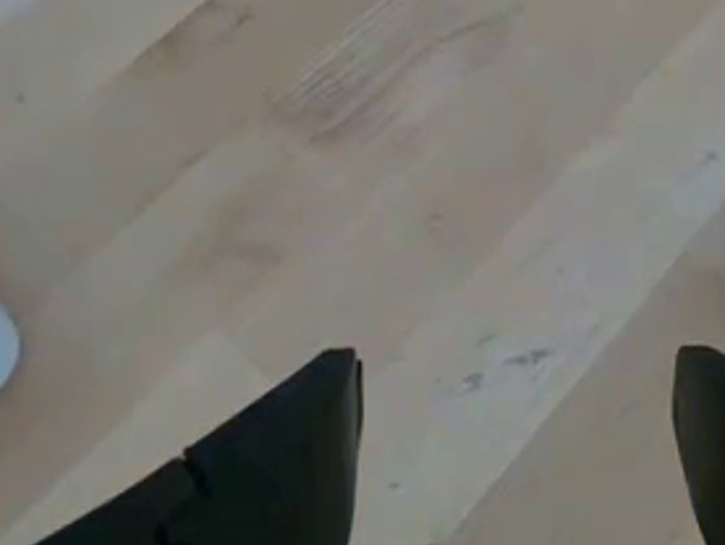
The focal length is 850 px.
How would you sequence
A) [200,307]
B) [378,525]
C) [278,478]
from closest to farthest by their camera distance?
1. [278,478]
2. [378,525]
3. [200,307]

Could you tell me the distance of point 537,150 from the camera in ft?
0.913

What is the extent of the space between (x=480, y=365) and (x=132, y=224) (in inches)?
4.72

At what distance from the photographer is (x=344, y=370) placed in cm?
10.0

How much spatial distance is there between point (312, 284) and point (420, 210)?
42 mm

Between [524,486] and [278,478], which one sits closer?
[278,478]

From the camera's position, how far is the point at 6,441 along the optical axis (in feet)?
0.840

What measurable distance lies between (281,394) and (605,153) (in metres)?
0.211

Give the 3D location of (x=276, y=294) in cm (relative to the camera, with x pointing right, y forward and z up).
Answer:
(-2.6, 26.7, -0.7)

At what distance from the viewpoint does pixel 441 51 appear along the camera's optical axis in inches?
11.63

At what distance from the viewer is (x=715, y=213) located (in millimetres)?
265

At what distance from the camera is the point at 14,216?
0.283 meters

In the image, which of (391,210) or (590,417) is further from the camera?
(391,210)

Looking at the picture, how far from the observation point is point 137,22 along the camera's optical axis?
1.011 feet

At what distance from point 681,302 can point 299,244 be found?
12.1 centimetres

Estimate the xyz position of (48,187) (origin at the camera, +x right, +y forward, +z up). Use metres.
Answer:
(-0.102, 0.286, 0.028)

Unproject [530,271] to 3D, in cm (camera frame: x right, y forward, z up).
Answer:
(5.3, 26.3, 0.1)

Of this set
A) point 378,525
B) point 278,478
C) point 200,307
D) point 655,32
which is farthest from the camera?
point 655,32

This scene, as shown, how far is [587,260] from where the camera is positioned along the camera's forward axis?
26.3cm

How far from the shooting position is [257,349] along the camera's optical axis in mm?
261

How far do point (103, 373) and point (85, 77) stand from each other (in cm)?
10.7

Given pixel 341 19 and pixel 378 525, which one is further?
pixel 341 19

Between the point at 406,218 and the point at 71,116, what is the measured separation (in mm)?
121
